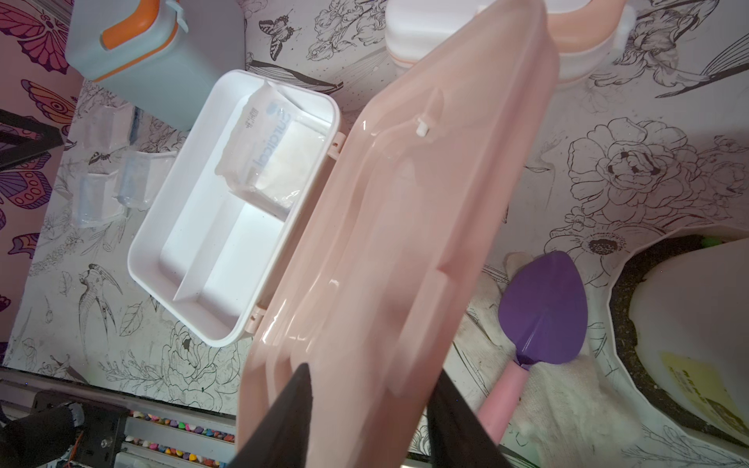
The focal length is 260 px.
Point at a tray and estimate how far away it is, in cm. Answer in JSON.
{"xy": [154, 226], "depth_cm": 26.4}
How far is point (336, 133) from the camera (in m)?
0.214
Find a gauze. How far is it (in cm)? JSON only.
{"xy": [271, 162], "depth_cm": 24.6}
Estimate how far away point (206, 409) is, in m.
0.350
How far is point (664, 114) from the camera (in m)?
0.266
